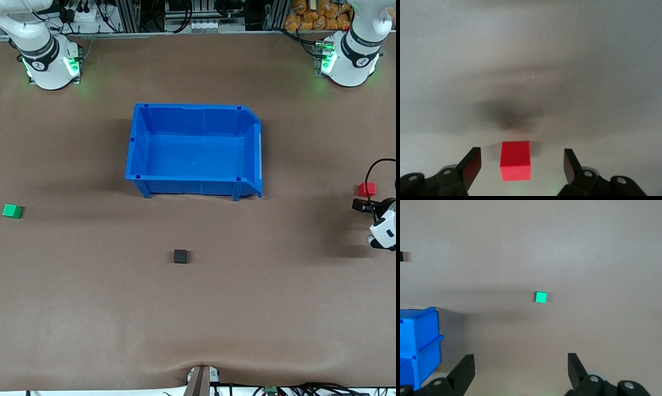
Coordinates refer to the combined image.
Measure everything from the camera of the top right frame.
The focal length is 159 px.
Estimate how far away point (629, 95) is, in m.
0.160
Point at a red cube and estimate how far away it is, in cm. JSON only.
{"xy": [515, 160], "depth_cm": 18.2}
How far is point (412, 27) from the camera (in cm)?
11.2
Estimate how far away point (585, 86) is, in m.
0.151
